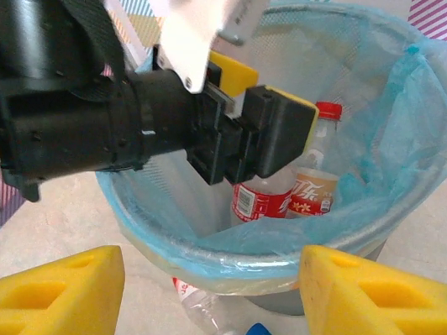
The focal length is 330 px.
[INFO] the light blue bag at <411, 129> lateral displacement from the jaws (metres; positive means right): 0.138
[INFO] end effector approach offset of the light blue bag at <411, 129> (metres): 0.136
